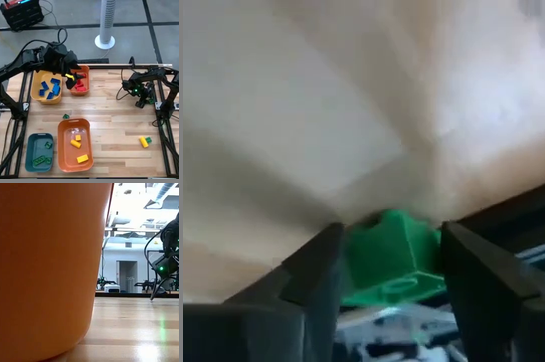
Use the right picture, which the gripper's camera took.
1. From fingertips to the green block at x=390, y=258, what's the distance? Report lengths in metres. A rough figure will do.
0.01 metres
